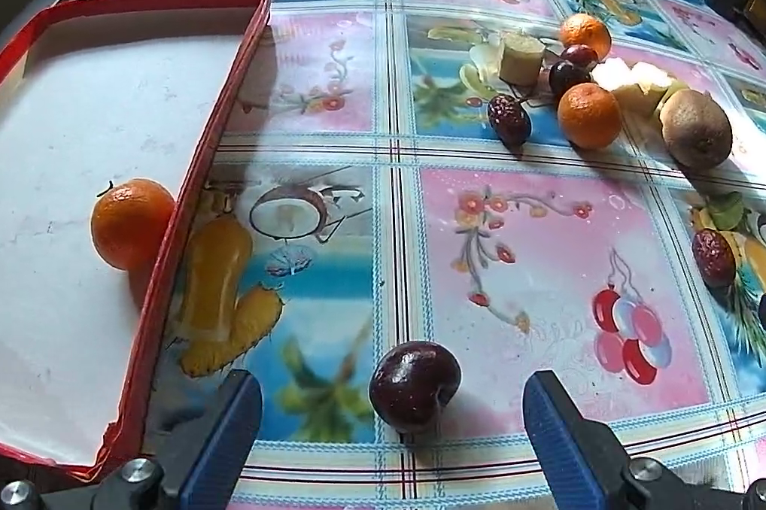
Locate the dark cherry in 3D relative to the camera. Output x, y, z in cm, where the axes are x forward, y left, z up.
(13.7, -0.7, -4.3)
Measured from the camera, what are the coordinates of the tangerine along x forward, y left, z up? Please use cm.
(15.0, 9.5, 1.2)
